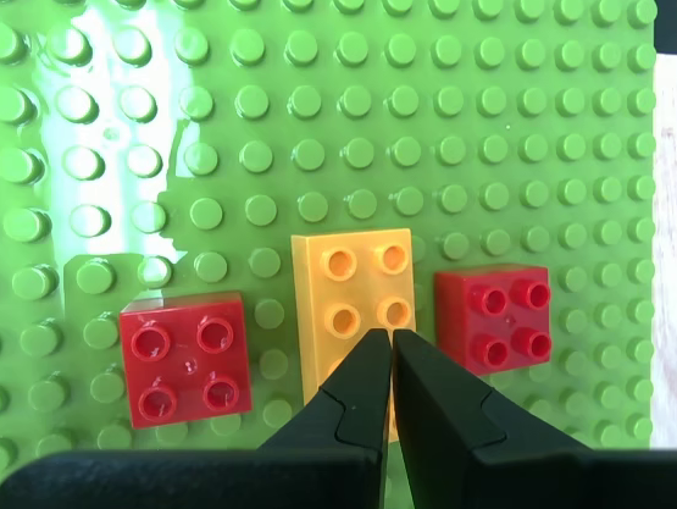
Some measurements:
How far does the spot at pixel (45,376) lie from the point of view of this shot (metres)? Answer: 0.147 m or so.
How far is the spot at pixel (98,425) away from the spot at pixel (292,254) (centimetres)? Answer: It comes to 8.1 cm.
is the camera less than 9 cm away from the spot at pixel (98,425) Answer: No.
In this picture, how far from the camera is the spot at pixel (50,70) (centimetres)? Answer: That's 14.0 cm.
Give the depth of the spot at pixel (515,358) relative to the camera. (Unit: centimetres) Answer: 16.3 cm from the camera.
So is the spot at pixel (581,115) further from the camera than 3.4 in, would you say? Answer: Yes.
